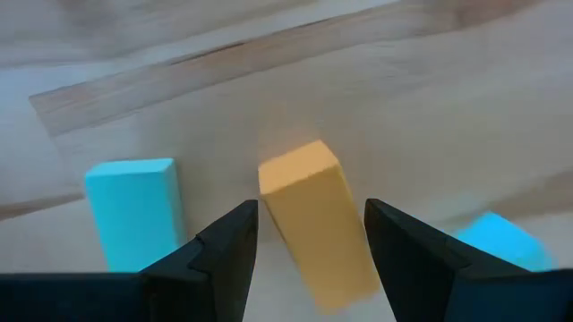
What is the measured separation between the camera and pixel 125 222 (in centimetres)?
11.1

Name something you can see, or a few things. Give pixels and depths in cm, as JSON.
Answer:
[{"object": "orange bar", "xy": [313, 215], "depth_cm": 10.1}]

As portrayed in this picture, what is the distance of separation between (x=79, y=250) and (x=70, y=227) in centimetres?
1.2

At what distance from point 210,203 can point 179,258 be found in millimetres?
68

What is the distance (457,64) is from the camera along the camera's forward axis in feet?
0.402

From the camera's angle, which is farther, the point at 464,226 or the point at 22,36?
the point at 464,226

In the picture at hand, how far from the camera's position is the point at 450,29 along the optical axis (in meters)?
0.117

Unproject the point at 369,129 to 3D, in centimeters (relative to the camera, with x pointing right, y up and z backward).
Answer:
(3.6, 1.5, -12.8)

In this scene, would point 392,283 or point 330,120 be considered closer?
point 392,283

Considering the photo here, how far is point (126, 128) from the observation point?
0.114 m

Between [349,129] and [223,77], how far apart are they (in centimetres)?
5.7

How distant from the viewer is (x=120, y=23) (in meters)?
0.101

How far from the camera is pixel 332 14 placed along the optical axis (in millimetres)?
109

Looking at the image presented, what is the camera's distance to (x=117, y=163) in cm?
11.6

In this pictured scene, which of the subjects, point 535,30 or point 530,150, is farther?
point 530,150

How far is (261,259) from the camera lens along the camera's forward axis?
145mm

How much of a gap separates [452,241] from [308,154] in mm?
60

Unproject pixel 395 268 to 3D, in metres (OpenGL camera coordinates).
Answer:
(0.030, -0.030, -0.082)
